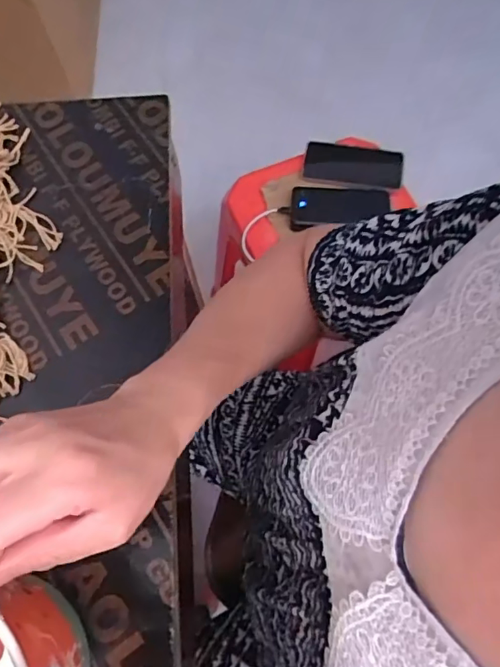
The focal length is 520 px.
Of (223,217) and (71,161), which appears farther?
(223,217)

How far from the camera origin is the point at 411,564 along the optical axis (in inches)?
9.58

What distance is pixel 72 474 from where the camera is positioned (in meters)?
0.218

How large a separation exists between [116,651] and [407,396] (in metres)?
0.260

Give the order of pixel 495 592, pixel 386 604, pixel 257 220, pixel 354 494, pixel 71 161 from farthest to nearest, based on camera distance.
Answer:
pixel 257 220, pixel 71 161, pixel 354 494, pixel 386 604, pixel 495 592

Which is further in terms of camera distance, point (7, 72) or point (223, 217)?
point (7, 72)

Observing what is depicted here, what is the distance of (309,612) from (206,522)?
77.0 centimetres

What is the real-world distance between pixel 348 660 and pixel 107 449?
0.526 ft

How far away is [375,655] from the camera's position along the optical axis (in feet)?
0.797

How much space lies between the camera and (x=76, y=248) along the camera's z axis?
447mm

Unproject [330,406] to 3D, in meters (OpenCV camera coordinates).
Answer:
(0.052, 0.048, 0.335)

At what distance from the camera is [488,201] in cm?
26.2

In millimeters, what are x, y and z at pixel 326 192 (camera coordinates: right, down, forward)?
(124, -227, 834)

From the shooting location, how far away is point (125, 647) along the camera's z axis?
347mm

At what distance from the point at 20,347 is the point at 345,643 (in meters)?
0.315

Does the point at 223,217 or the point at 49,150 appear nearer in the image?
the point at 49,150

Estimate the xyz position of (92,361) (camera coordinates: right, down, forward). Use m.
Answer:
(-0.126, 0.022, 0.411)

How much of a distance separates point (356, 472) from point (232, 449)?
34.4 cm

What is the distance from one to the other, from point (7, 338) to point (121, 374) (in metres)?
0.097

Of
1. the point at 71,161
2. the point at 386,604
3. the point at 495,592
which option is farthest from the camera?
the point at 71,161

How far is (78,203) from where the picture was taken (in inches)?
18.14

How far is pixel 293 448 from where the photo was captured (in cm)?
34.3

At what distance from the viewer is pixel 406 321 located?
11.29 inches
